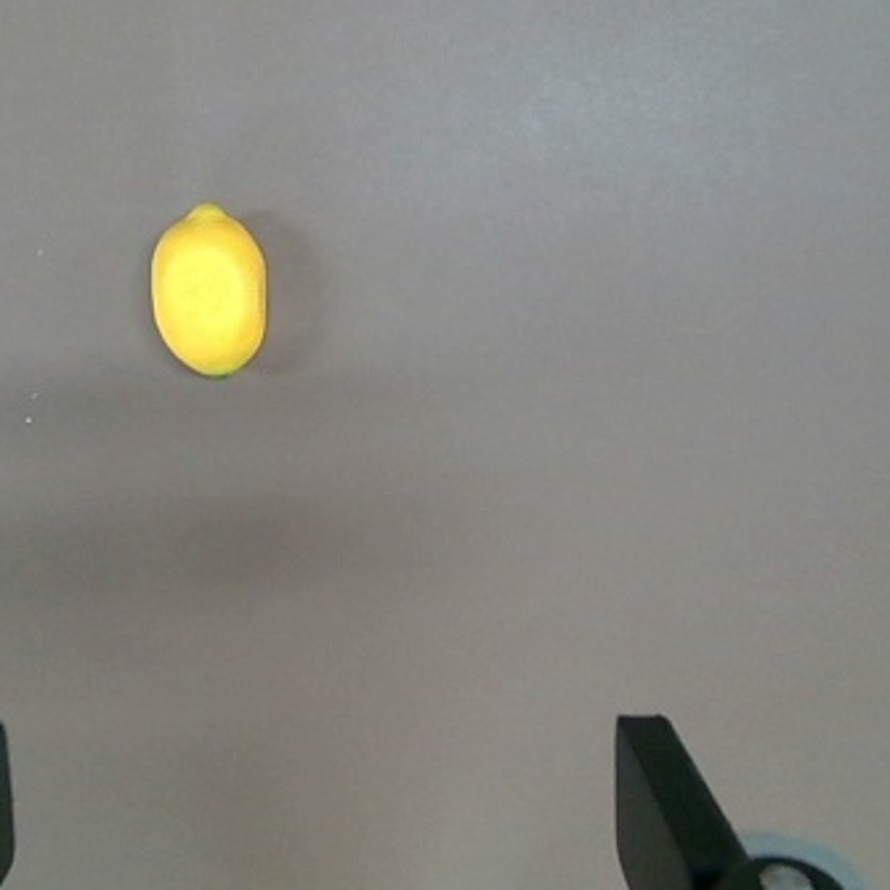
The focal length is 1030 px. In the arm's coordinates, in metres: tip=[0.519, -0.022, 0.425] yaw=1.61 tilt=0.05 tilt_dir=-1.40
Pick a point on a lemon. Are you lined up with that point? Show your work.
Lemon: pixel (205, 264)
Going straight down, the gripper lands at: (388, 376)
Offset right in the image ≈ -0.091 m
Offset up in the image ≈ 0.066 m
Image right, in the arm's axes = (cos(yaw), sin(yaw)) = (cos(1.61), sin(1.61)) = (-0.039, 0.999)
Image up, in the arm's axes = (-sin(yaw), cos(yaw)) = (-0.999, -0.039)
Move = offset right × image right + offset up × image up = -0.091 × (-0.039, 0.999) + 0.066 × (-0.999, -0.039) = (-0.062, -0.093) m
Target = tip + move = (0.519, -0.022) + (-0.062, -0.093) = (0.457, -0.115) m
Length of the move = √((-0.062)² + (-0.093)²) = 0.112 m
Lined up (within 0.02 m)? 0.112 ≥ 0.02, so no
